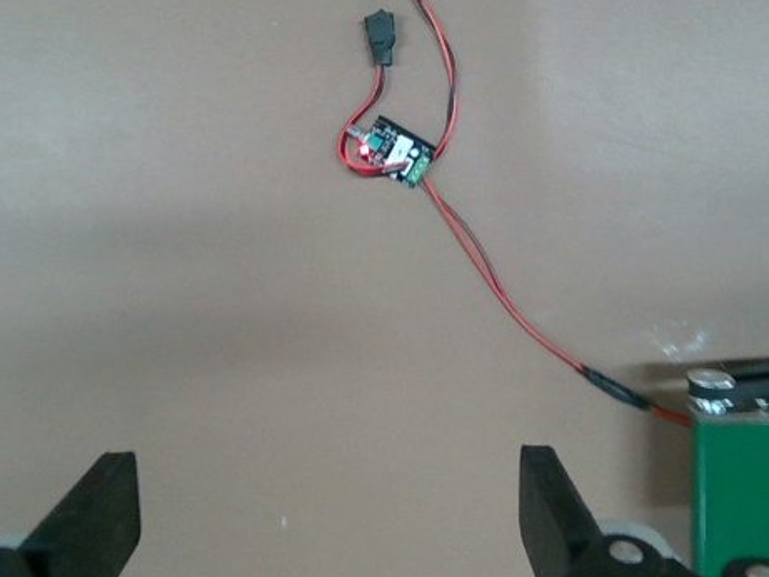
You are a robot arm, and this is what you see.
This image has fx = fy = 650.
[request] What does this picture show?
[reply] A small circuit board with red and black wires lies on a plain surface, with a green object at the lower right and two dark gripper fingers at the bottom.
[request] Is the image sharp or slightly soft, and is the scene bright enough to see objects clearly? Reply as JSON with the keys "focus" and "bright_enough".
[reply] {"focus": "slightly soft", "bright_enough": true}
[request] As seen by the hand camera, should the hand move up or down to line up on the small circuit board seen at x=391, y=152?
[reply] Nudge it up.
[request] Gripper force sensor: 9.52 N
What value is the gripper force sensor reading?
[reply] The gripper force sensor reads 9.52 N.
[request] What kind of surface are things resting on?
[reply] They are on a plain, greyish-tan flat surface.
